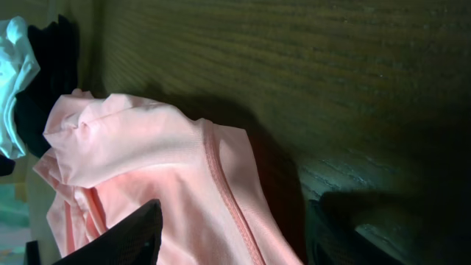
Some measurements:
How far to the left or right of where the gripper is pointing is the white garment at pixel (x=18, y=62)?
A) 32.7 cm to the left B) 32.7 cm to the right
Answer: A
sideways offset the pink fabric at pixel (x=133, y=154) vs gripper
A) 7.6 cm to the left B) 7.6 cm to the right
Answer: A
fingertips to the white garment, forward component along the approach axis only?
A) 29.5 cm B) 49.2 cm C) 10.6 cm D) 17.6 cm
Answer: A
The pink fabric — depth?
A) 30.5 cm B) 18.0 cm
Answer: B
